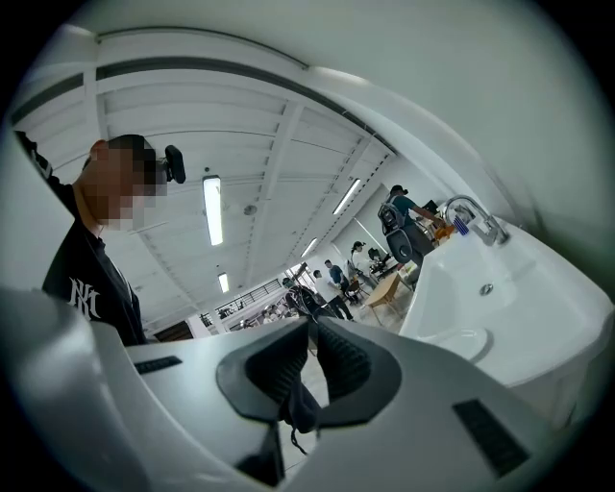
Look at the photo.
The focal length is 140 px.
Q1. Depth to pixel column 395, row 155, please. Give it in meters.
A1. 3.840 meters

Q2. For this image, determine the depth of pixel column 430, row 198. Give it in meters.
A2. 3.518 meters

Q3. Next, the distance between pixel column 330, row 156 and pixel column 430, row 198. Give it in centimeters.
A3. 333.1 centimeters

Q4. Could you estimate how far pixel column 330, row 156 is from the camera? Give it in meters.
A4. 2.777 meters

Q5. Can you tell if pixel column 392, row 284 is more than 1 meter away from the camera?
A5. yes

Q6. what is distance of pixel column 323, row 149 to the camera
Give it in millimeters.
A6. 2515 millimeters

